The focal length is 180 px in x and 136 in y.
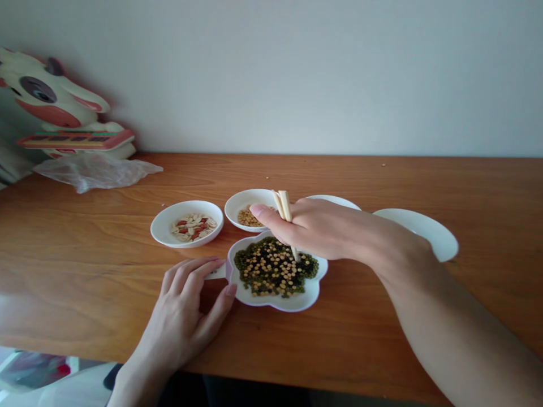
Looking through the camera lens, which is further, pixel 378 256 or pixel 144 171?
pixel 144 171

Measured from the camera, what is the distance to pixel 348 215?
161mm

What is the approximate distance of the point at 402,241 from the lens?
13.8 centimetres

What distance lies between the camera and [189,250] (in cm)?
30.4

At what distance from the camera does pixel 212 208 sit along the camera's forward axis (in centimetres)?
31.2

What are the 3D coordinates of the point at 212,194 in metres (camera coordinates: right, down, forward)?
(-0.144, -0.030, 0.415)

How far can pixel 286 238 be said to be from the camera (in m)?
0.161

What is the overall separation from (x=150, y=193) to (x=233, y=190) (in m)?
0.204

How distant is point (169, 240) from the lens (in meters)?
0.291

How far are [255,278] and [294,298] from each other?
2.46 inches

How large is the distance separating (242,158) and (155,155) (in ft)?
0.951

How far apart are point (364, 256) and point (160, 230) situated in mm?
298

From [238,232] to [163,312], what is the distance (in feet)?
0.629

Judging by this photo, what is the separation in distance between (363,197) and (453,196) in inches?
7.13

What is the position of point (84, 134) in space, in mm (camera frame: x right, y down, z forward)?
(-519, -254, 445)

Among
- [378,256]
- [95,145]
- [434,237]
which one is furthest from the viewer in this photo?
[95,145]

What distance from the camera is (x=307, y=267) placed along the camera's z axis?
0.905 ft

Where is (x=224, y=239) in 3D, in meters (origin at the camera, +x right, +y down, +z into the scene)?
(-0.091, 0.090, 0.326)

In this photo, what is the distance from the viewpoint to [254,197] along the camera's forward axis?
329 millimetres

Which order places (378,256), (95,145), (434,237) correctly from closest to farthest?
(378,256)
(434,237)
(95,145)

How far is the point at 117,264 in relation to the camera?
280mm

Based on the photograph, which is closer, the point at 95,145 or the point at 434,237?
the point at 434,237
